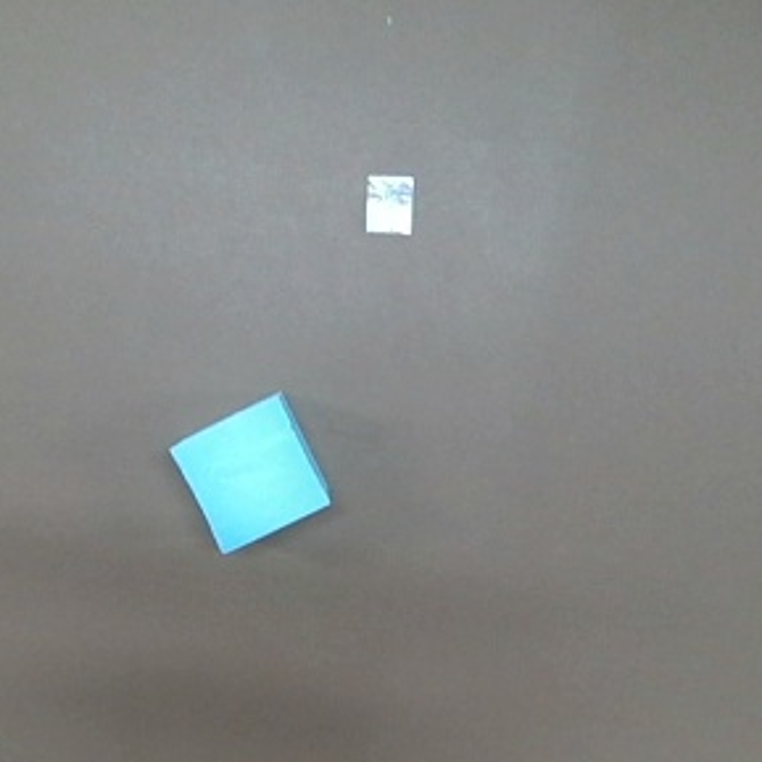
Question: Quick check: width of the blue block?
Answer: Just about 6.2 centimeters.

